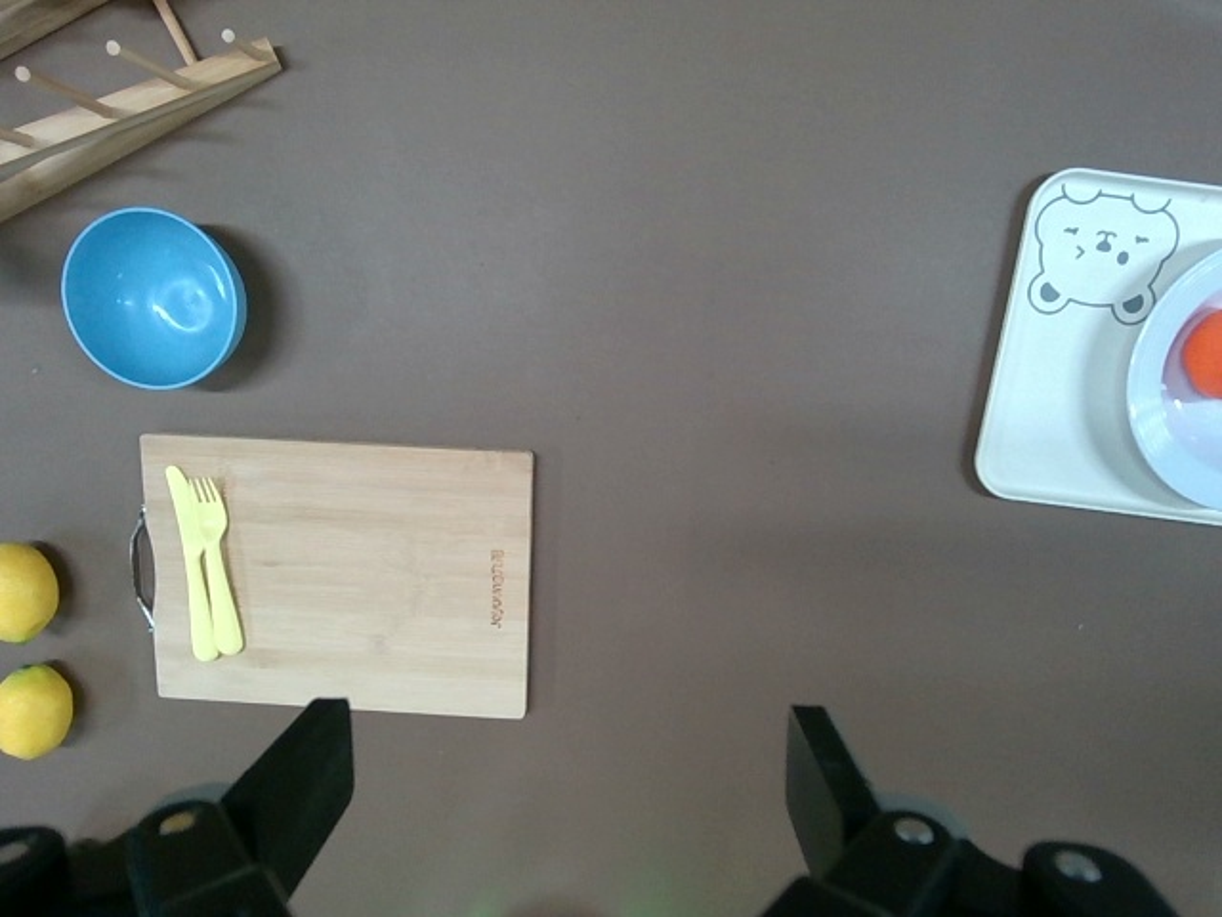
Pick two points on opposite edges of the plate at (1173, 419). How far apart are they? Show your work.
Physical size ≈ 16.8 cm
Edges: (1174, 283), (1174, 488)
Size in pixels = 488 - 283 = 205 px
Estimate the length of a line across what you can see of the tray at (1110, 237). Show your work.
Physical size ≈ 26.8 cm
Edges: (1096, 508), (1138, 176)
Size in pixels = √((1138 - 1096)² + (508 - 176)²) = 335 px
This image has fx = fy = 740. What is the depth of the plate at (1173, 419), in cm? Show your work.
Depth = focal length × physical size / size in pixels = 740 × 16.8 / 205 = 60.6 cm
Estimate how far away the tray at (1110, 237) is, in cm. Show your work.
Depth = focal length × physical size / size in pixels = 740 × 26.8 / 335 = 59.2 cm
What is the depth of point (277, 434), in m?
0.626
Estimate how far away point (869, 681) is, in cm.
65.6
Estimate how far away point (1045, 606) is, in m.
0.643
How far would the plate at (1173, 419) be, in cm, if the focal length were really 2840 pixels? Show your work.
Depth = focal length × physical size / size in pixels = 2840 × 16.8 / 205 = 232.7 cm
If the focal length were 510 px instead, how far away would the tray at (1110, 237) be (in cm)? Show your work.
Depth = focal length × physical size / size in pixels = 510 × 26.8 / 335 = 40.8 cm
